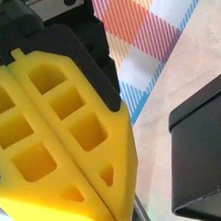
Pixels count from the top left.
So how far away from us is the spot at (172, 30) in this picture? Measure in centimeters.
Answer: Depth: 79.1 cm.
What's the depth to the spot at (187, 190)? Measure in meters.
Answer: I'd say 0.214 m.
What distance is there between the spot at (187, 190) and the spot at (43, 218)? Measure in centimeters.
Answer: Around 13.9 cm.
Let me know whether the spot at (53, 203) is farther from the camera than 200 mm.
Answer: Nope
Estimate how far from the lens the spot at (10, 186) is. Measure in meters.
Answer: Approximately 0.097 m.
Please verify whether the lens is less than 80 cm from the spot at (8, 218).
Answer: Yep
